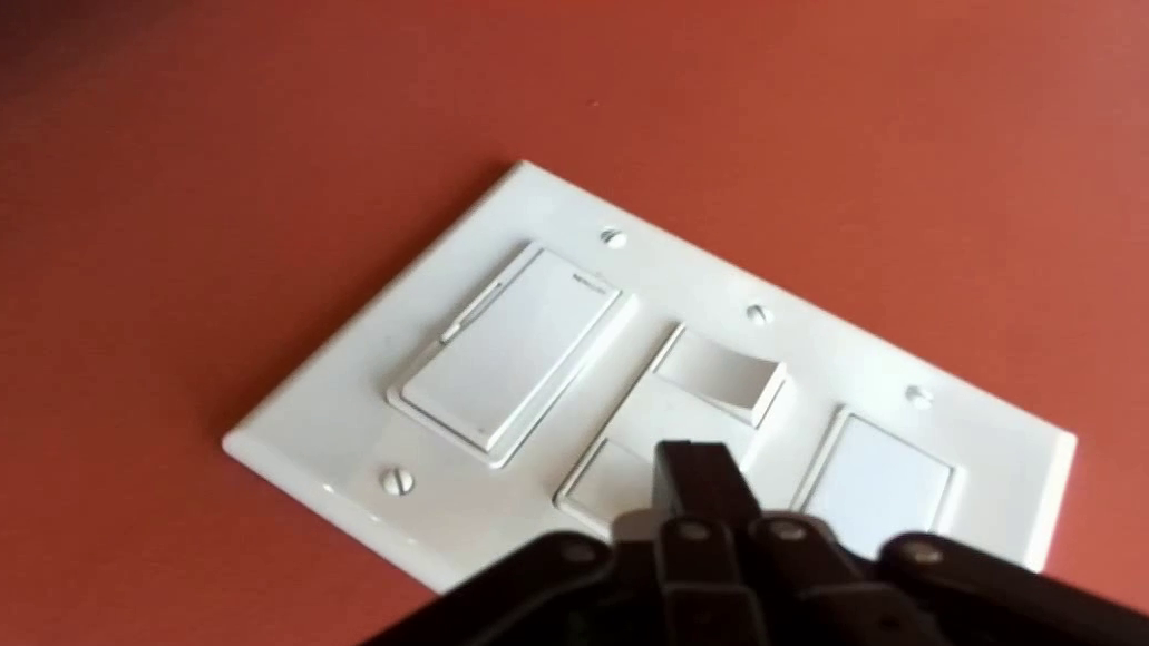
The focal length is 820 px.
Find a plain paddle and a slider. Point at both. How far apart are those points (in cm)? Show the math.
Plain paddle: pixel (877, 479), depth ≈ 19.5 cm
Slider: pixel (451, 333), depth ≈ 19.9 cm
Difference in the image plane ≈ 10.8 cm
Depth difference = 19.9 - 19.5 = 0.4 cm
Total distance = √(difference in the image plane² + depth difference²) = √(10.8² + 0.4²) = 10.8 cm
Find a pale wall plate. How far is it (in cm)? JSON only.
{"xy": [331, 447], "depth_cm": 18.0}
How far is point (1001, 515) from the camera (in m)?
0.192
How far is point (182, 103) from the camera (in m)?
0.243
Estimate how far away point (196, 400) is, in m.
0.191
